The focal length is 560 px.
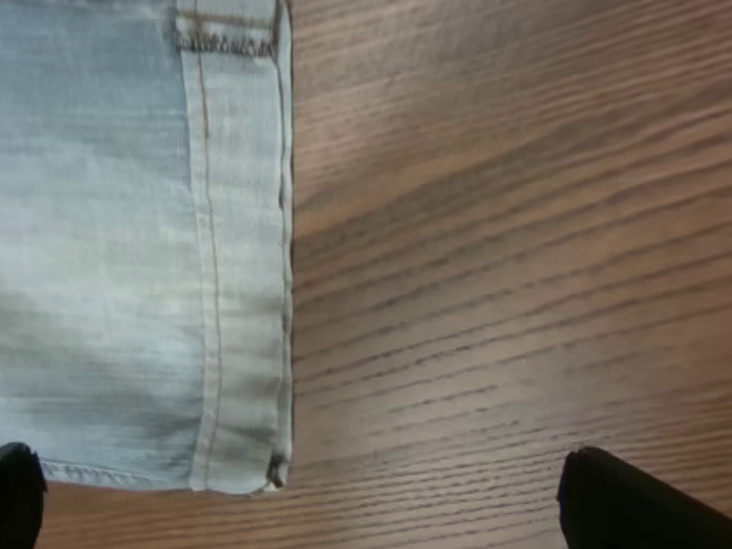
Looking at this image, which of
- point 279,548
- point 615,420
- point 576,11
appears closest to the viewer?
point 576,11

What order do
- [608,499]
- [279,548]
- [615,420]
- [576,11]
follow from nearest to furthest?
1. [608,499]
2. [576,11]
3. [615,420]
4. [279,548]

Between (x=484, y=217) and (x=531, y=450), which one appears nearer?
(x=484, y=217)

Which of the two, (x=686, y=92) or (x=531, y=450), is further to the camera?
(x=531, y=450)

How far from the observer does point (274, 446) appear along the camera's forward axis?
23.1cm

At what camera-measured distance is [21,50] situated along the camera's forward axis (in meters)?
0.19

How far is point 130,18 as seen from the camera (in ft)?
0.62

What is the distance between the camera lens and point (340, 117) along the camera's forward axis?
0.646 feet

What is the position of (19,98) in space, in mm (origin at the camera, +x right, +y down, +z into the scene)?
(-133, -68, 199)

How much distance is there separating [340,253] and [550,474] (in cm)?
12.0

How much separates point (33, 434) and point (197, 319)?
99 millimetres

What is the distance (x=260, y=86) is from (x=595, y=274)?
135 millimetres

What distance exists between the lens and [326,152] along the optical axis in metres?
0.20

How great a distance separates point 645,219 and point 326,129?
11.3cm

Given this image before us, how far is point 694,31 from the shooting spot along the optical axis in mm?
186

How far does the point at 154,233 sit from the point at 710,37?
19.9cm

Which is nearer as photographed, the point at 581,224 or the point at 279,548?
the point at 581,224

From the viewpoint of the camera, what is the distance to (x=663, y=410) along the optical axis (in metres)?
0.22

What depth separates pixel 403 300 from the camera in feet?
0.70

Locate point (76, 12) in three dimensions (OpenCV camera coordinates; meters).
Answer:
(-0.105, -0.095, 0.190)

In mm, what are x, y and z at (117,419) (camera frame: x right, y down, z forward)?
(-107, 62, 229)

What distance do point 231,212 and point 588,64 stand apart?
0.13 meters

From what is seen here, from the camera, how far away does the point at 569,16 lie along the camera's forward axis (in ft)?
0.61
